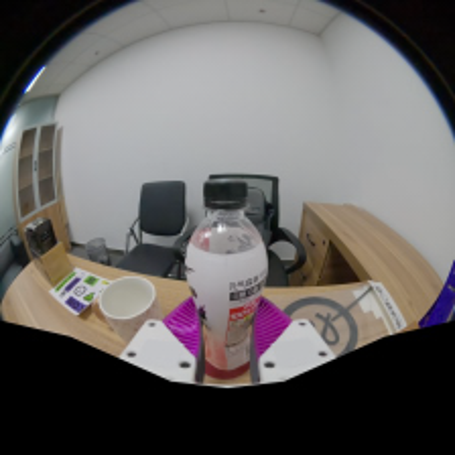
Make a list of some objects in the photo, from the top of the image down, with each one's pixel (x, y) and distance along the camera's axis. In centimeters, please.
black office chair: [161, 210]; 120.6 cm
black office chair: [263, 210]; 88.3 cm
wooden cabinet: [326, 265]; 68.0 cm
white cup: [128, 301]; 24.2 cm

